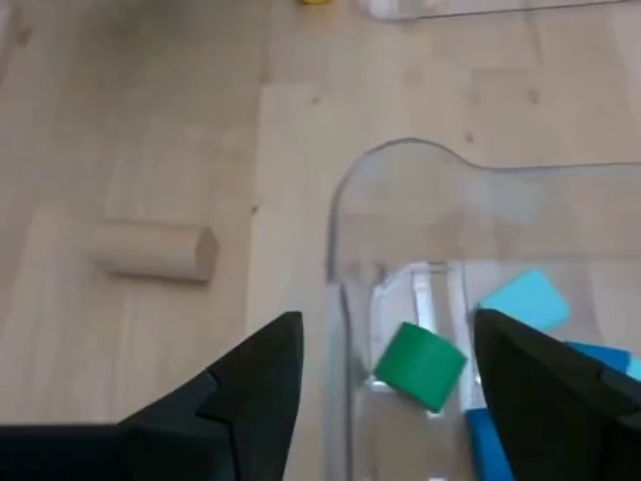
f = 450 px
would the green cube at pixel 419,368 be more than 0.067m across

nope

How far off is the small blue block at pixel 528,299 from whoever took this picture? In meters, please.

The small blue block at pixel 528,299 sits about 0.222m away.

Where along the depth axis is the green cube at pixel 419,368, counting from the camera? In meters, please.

Somewhere near 0.212m.

